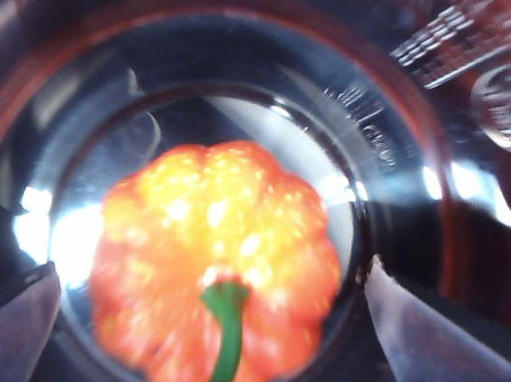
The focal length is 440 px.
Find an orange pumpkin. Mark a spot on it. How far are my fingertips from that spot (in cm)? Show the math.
Where the fingertips would meet: at (214, 272), depth ≈ 13.4 cm
Orange pumpkin: at (208, 216), depth ≈ 11.7 cm
Forward = object depth − fingertip depth = 11.7 − 13.4 = -1.7 cm
Right of the fingertips ≈ -0.2 cm
Down from the fingertips ≈ -1.8 cm
Total distance = √(forward² + right² + down²) = √((-1.7)² + (-0.2)² + (-1.8)²) = 2.5 cm
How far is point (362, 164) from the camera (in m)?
0.187
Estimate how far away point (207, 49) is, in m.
0.171
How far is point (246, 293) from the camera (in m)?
0.115
